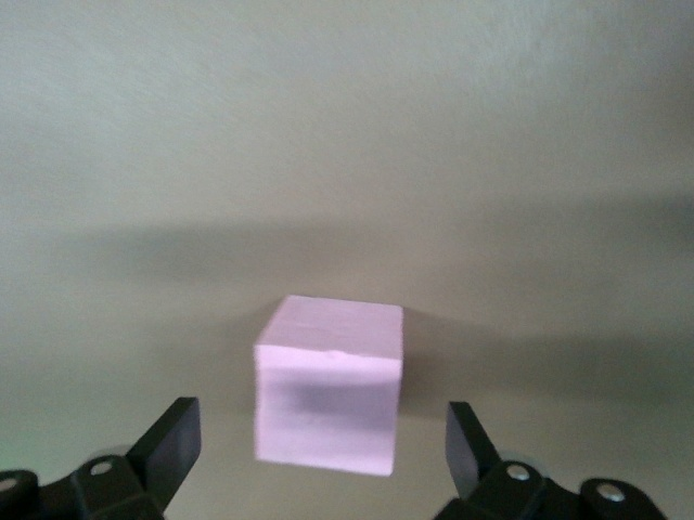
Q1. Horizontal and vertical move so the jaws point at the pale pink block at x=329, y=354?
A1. 2 mm right; 24 mm up

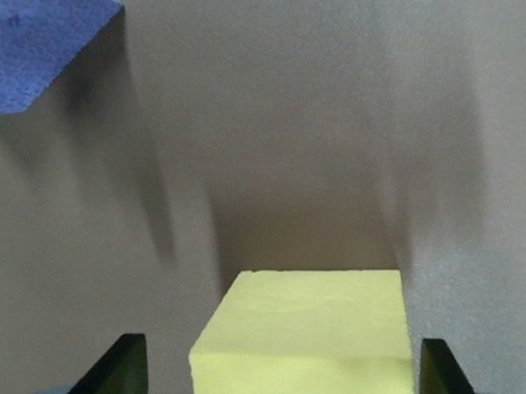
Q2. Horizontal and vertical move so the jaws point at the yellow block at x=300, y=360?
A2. 7 mm right; 17 mm up

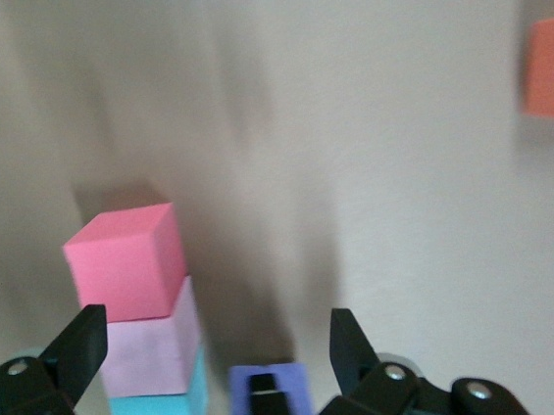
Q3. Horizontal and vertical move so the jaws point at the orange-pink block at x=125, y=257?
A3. 64 mm left; 9 mm up

